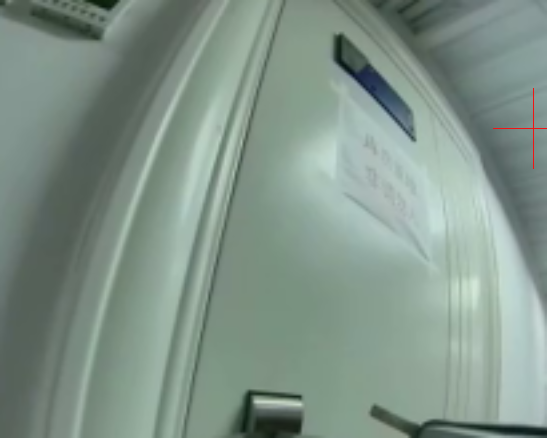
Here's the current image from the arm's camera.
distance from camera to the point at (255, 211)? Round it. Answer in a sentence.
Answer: In this image, the depth of the point at (255, 211) is roughly 13 inches.
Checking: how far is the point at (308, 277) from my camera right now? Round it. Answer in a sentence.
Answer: The range from the camera to the point at (308, 277) is 13 inches.
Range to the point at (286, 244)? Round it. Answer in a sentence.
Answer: From the lens, the point at (286, 244) is about 13 inches away.
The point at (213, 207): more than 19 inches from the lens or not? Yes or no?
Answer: No
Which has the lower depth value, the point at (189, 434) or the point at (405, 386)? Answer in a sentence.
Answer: Out of the point at (189, 434) and the point at (405, 386), closest to the camera is the point at (189, 434).
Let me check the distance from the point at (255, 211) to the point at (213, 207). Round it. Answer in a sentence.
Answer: Between the point at (255, 211) and the point at (213, 207), the distance is 2 inches.
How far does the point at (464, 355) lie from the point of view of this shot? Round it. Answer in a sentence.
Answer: The point at (464, 355) is at a depth of 23 inches.
